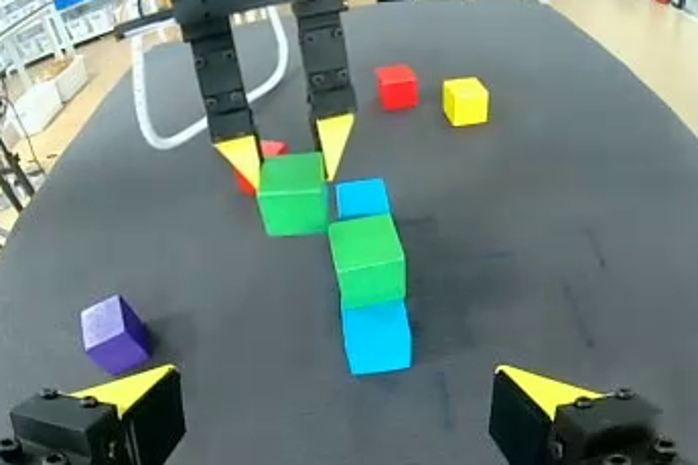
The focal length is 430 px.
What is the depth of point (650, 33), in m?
2.398
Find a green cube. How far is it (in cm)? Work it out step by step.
Location: (368, 252)
Edge pixels: (360, 217), (377, 302)
Span in the image = sqrt((377 - 360)**2 + (302 - 217)**2) = 87 px
True span ~ 4.0 cm
Depth = focal length * true span / span in the image = 430 * 4.0 / 87 = 19.8 cm
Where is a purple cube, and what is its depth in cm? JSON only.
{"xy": [116, 340], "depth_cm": 20.2}
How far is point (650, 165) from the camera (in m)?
0.290
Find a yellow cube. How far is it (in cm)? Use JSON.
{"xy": [463, 94], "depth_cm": 33.3}
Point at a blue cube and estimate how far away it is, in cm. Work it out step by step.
Location: (376, 329)
Edge pixels: (346, 343), (411, 334)
Span in the image = sqrt((411 - 346)**2 + (343 - 334)**2) = 66 px
True span ~ 2.9 cm
Depth = focal length * true span / span in the image = 430 * 2.9 / 66 = 18.9 cm
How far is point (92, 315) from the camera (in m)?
0.211
